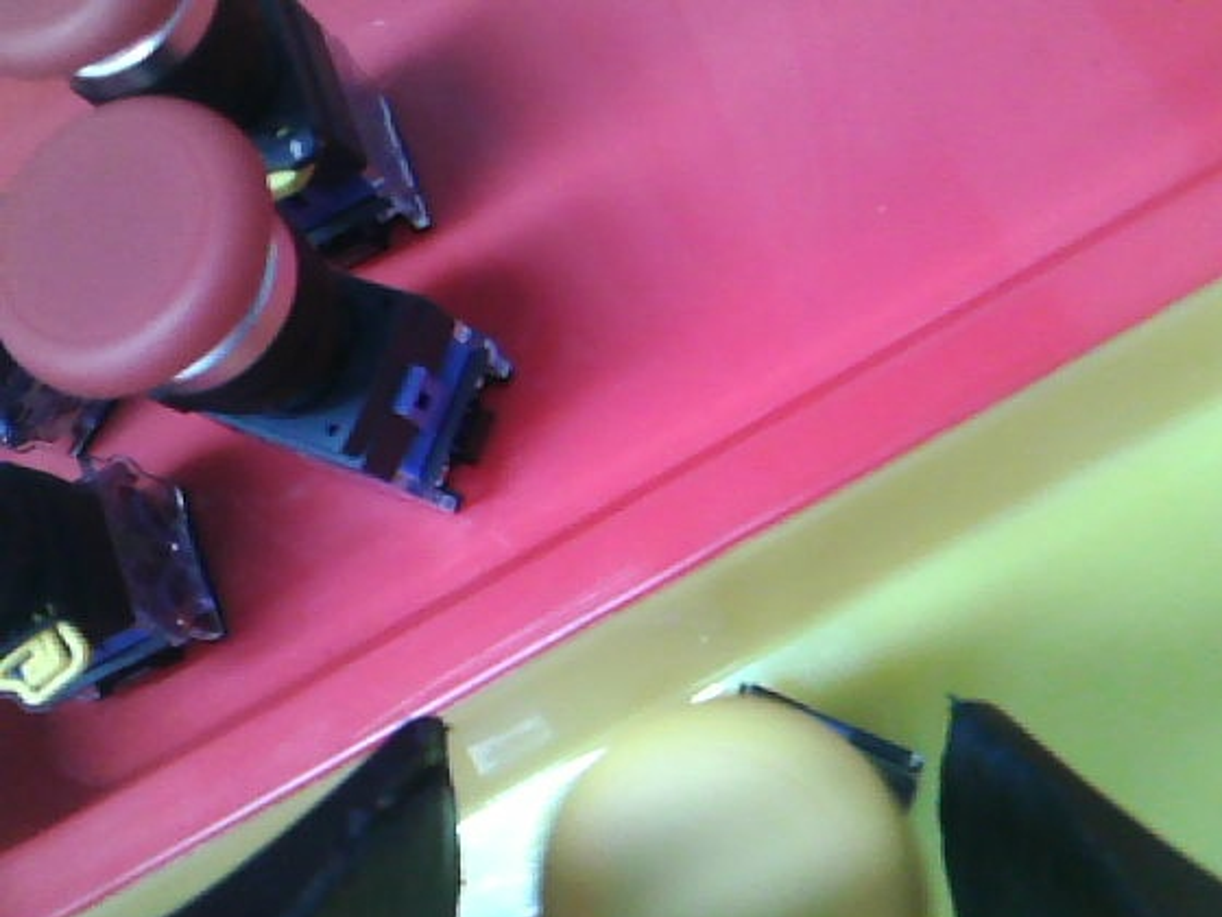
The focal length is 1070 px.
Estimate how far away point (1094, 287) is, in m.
0.154
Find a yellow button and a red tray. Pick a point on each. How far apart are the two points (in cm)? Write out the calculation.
Yellow button: at (729, 872), depth ≈ 10.2 cm
Red tray: at (828, 241), depth ≈ 19.6 cm
Difference in the image plane ≈ 8.5 cm
Depth difference = 19.6 - 10.2 = 9.4 cm
Straight-line distance = √(difference in the image plane² + depth difference²) = √(8.5² + 9.4²) = 12.7 cm
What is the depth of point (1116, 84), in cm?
19.2
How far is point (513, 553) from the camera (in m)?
0.194
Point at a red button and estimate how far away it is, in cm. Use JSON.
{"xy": [142, 249], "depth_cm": 12.9}
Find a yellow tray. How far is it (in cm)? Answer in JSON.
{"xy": [1179, 544], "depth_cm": 17.4}
